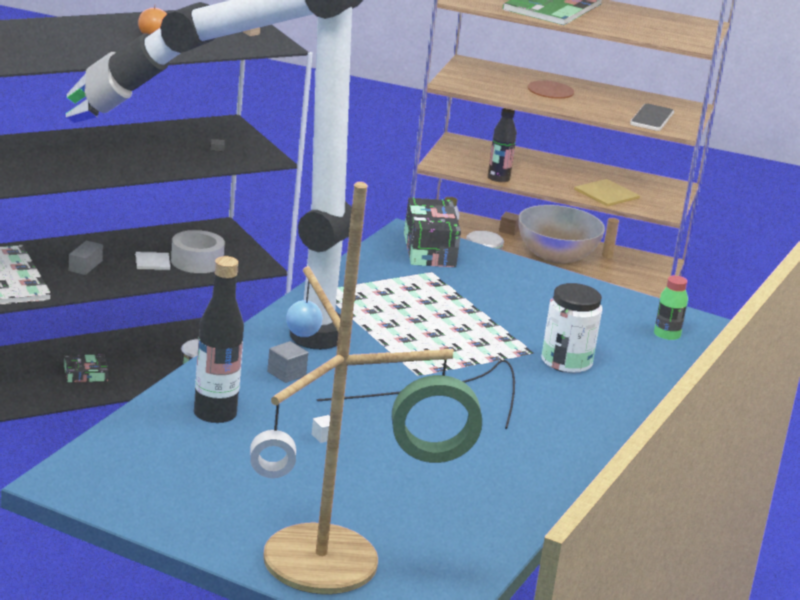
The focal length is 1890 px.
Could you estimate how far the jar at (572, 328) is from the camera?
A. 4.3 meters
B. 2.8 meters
B

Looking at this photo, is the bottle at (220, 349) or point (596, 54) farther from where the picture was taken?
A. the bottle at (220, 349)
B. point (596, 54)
B

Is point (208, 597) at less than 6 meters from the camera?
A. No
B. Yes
B

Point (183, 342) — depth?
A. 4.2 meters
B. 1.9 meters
A

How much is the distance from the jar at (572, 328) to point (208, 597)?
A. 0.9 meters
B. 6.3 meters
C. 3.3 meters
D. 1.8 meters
A

